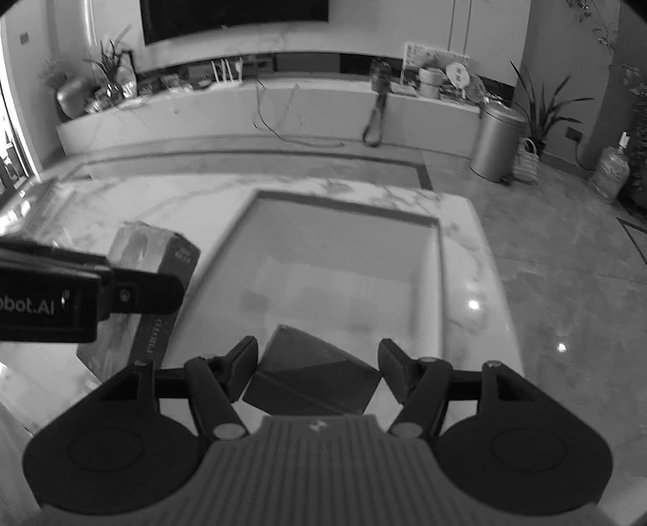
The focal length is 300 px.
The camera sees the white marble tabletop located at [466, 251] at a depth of 17.4 in.
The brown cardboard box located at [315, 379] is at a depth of 5.1 in.
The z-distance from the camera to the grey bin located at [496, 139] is 48.1 in.
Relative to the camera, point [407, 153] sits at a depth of 59.6 in.
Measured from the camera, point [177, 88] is 61.7 in away.
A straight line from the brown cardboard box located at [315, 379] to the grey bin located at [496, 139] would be 62.1 in long.
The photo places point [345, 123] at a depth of 59.8 in.
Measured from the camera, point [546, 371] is 27.2 in away.
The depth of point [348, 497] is 1.6 in.
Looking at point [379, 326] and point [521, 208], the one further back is point [521, 208].
